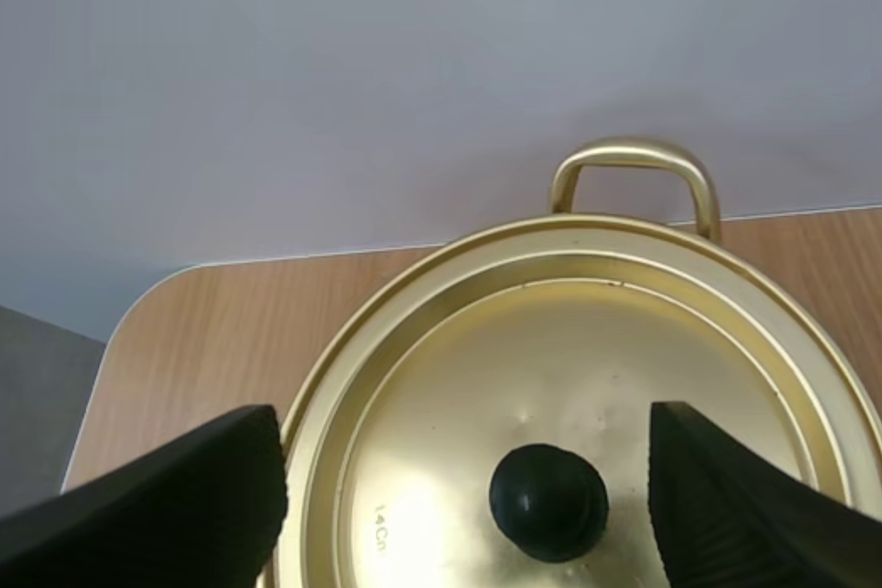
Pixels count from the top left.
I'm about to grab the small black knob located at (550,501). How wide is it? 3.0 centimetres.
